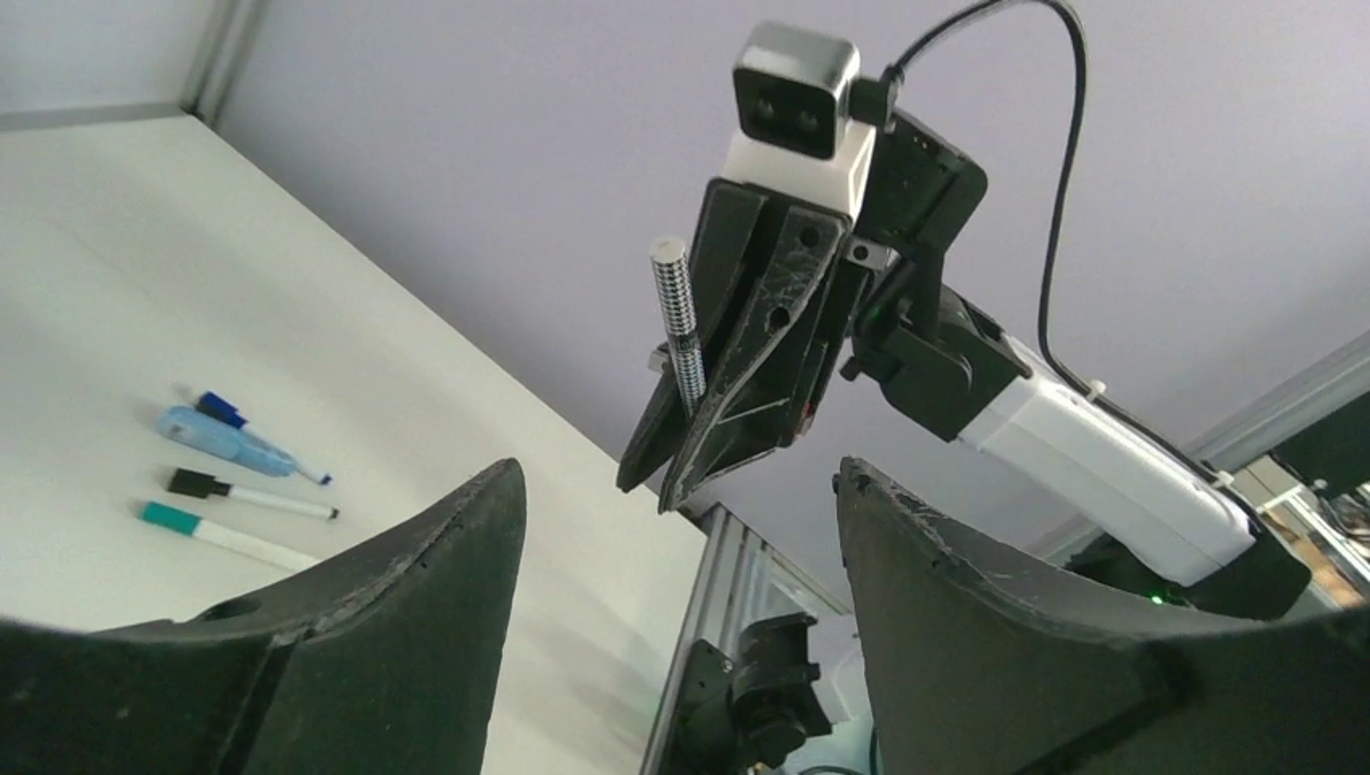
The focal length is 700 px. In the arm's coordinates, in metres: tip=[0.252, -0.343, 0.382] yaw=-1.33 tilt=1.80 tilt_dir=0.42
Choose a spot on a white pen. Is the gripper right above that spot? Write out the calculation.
White pen: at (193, 483)
Spot straight below the gripper: below the picture
Offset right in the picture ≈ -0.130 m
Offset up in the picture ≈ 0.226 m
Picture right, in the arm's axes = (cos(yaw), sin(yaw)) = (cos(-1.33), sin(-1.33)) = (0.238, -0.971)
Picture up, in the arm's axes = (-sin(yaw), cos(yaw)) = (0.971, 0.238)
Move = offset right × picture right + offset up × picture up = -0.130 × (0.238, -0.971) + 0.226 × (0.971, 0.238) = (0.189, 0.180) m
Goal = tip + move = (0.252, -0.343) + (0.189, 0.180) = (0.441, -0.163) m
Distance to move = √(0.189² + 0.180²) = 0.261 m
Lined up (within 0.02 m)? 0.261 ≥ 0.02, so no
